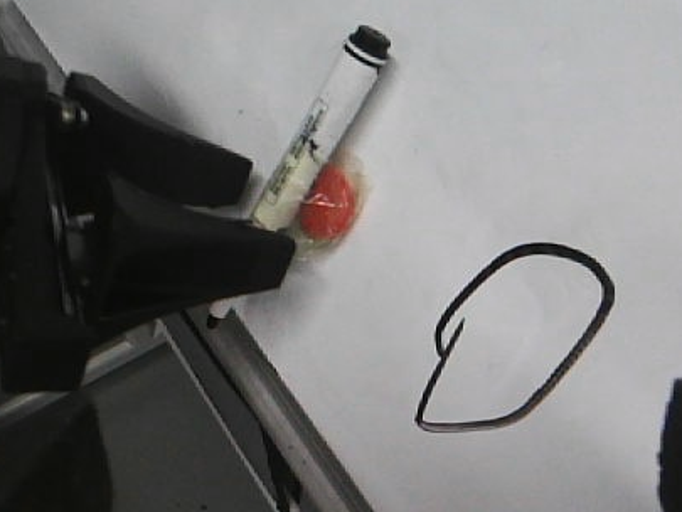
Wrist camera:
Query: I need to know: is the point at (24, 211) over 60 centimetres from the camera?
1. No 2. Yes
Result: 1
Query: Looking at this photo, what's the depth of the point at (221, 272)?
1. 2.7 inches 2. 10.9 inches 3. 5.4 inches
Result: 2
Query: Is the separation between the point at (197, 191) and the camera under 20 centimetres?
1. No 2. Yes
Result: 1
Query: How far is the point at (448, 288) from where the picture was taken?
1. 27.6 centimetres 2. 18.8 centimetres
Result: 1
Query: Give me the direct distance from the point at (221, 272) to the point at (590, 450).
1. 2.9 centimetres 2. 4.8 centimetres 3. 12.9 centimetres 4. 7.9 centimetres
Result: 3
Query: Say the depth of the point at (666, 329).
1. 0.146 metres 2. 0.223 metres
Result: 2
